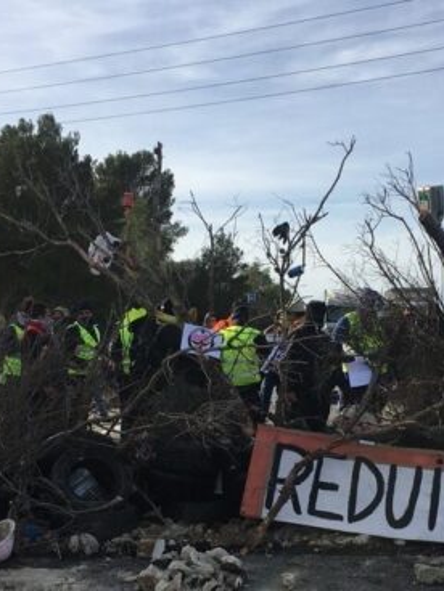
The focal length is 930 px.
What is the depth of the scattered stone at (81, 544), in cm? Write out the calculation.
Edge pixels: (66, 545), (100, 545)
Actual size ≈ 21.6 cm
Apparent size = 100 - 66 = 34 px
Depth = focal length * actual size / apparent size = 930 * 21.6 / 34 = 590.8 cm
